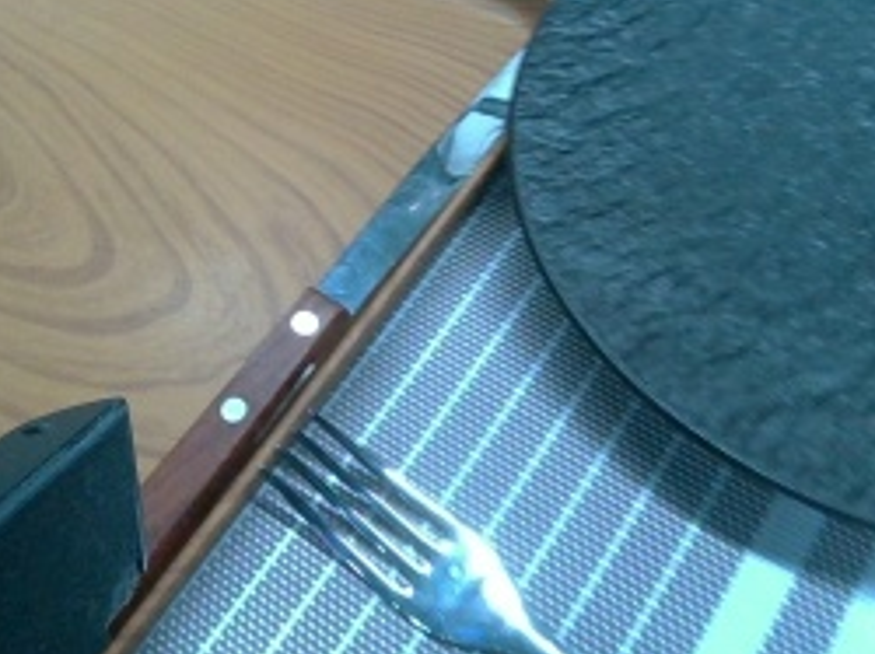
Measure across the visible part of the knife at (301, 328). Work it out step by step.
Physical size ≈ 1.5 cm
Edge pixels: (285, 315), (331, 353)
Size in the image = √((331 − 285)² + (353 − 315)²) = 60 px
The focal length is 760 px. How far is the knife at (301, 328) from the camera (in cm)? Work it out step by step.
Depth = focal length × physical size ÷ size in the image = 760 × 1.5 ÷ 60 = 19.0 cm
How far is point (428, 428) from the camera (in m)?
0.19
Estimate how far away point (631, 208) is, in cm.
18.8
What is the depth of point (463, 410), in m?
0.19
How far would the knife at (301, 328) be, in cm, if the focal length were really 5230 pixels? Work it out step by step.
Depth = focal length × physical size ÷ size in the image = 5230 × 1.5 ÷ 60 = 130.8 cm
